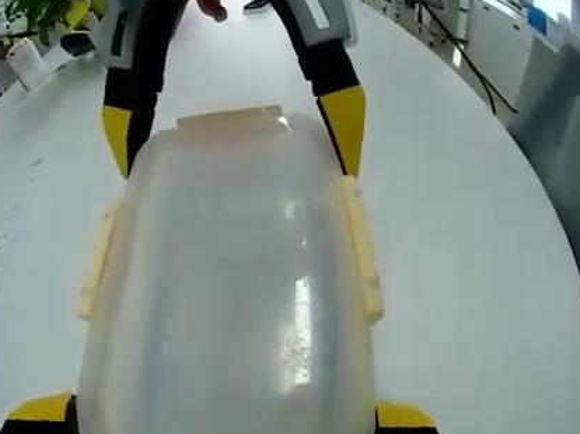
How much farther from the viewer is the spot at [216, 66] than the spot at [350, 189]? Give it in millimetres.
237 mm
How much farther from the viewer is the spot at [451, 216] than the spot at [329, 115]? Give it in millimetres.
78 mm
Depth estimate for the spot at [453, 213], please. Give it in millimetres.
210 mm
